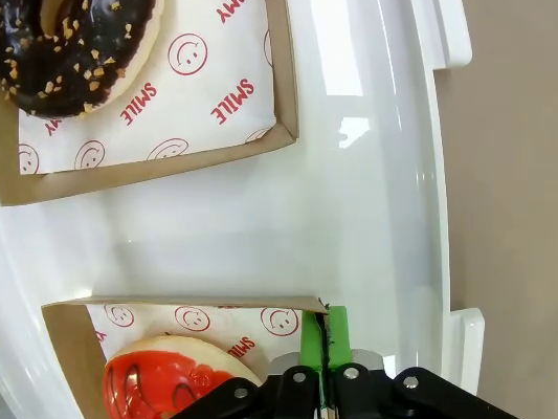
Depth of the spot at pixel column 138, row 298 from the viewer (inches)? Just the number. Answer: 7.1
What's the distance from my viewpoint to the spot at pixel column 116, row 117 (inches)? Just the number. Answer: 6.0
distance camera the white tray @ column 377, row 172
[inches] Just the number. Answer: 5.9
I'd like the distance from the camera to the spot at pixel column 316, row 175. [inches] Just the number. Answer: 6.1
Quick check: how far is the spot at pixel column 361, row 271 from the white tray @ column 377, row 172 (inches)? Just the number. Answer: 1.7
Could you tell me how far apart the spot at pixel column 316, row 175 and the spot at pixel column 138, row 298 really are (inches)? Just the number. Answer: 4.3
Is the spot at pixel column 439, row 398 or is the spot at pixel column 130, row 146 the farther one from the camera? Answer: spot at pixel column 130, row 146
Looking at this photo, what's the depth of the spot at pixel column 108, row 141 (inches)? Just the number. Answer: 6.1
